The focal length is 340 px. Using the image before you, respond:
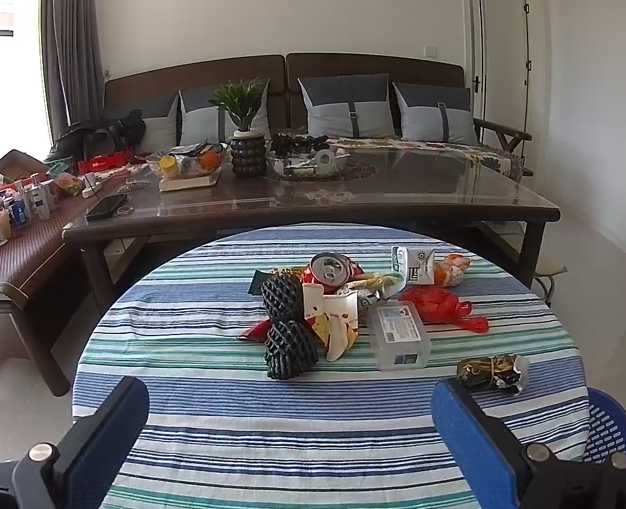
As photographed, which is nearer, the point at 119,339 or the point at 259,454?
the point at 259,454

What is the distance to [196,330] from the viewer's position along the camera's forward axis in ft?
1.336

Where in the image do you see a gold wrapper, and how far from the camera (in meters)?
(492, 371), 0.311 meters

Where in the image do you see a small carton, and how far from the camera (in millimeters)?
(415, 265), 419 millimeters

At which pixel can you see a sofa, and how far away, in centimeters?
(351, 104), 197.0 centimeters

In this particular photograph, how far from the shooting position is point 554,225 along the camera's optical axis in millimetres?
1973

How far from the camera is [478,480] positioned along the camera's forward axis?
7.0cm

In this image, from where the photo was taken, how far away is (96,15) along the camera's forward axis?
1.671 m

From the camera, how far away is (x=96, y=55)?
5.863ft

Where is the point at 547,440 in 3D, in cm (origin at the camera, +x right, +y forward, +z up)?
(23.8, 24.2, -17.6)

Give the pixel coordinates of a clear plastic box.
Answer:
(399, 334)

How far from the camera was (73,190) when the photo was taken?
1.201 metres

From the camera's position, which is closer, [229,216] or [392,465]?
[392,465]

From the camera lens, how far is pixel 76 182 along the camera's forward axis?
48.08 inches

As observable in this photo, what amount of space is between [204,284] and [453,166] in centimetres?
96.0

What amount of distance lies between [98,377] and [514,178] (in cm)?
209.3

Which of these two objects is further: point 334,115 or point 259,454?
point 334,115

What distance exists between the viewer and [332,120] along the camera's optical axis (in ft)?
6.494

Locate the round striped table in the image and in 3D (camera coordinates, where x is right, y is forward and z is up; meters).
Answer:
[296, 450], at (-0.013, 0.262, -0.169)

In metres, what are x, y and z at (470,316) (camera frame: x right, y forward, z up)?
(0.218, 0.432, -0.082)

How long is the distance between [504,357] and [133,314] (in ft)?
1.573

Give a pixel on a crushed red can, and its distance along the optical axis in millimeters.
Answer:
(331, 270), 444 millimeters

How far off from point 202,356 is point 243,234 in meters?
0.346
